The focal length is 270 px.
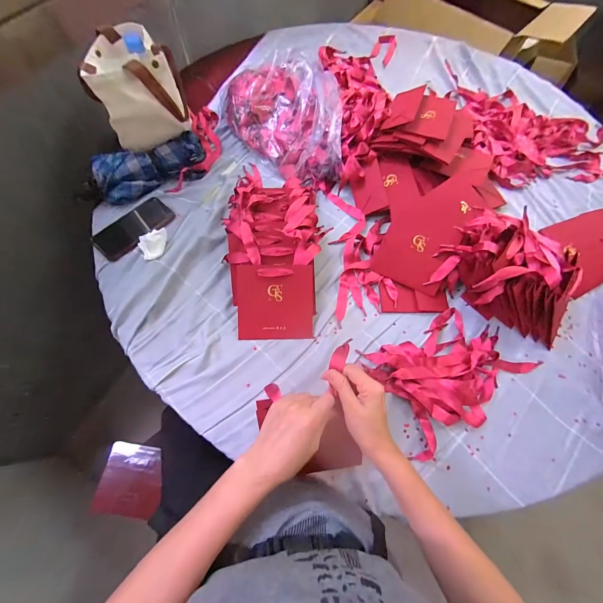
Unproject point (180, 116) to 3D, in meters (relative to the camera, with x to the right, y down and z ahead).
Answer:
(-0.261, -0.395, 0.587)

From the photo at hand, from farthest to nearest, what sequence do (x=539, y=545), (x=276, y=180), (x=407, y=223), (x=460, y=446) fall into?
1. (x=539, y=545)
2. (x=276, y=180)
3. (x=407, y=223)
4. (x=460, y=446)

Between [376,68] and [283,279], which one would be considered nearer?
[283,279]

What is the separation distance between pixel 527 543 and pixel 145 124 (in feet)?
6.24

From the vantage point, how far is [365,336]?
20.89 inches

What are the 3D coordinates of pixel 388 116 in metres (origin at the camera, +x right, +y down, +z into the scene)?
(0.191, -0.408, 0.613)

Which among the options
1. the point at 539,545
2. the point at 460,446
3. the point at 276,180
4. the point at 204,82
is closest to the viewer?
the point at 460,446

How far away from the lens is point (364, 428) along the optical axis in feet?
1.07

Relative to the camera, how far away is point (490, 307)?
541mm

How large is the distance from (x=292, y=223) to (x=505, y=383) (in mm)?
502

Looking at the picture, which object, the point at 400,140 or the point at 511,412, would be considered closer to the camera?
the point at 511,412

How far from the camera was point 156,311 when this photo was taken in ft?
1.69

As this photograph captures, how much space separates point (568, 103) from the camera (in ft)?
2.71

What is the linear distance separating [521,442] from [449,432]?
121 millimetres

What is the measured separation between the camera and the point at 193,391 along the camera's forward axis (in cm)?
47.1

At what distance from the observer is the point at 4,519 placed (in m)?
0.54

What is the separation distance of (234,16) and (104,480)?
1492 millimetres

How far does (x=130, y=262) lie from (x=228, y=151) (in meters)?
0.36

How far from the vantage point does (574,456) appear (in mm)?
476

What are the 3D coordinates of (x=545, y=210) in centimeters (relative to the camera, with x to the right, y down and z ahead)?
(58.4, -21.9, 66.8)

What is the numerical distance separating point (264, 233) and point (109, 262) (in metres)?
0.32

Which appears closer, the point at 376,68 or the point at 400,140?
the point at 400,140

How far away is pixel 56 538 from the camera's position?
635 millimetres
